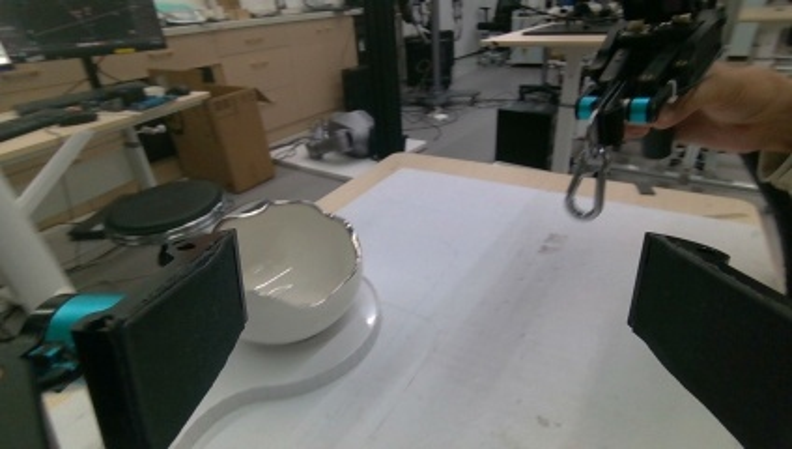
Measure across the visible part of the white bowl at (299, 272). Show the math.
Actual size: about 12.9 cm
Edge pixels: (283, 200), (309, 338)
Size in pixels = sqrt((309 - 283)^2 + (338 - 200)^2) = 140 px
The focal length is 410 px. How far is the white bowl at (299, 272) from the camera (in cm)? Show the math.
Distance from the camera = focal length * actual size / size in pixels = 410 * 12.9 / 140 = 37.8 cm
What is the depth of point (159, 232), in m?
1.022
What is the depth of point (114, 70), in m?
2.036
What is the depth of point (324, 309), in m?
0.318
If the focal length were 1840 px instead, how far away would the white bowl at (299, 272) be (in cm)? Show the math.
Distance from the camera = focal length * actual size / size in pixels = 1840 * 12.9 / 140 = 169.5 cm
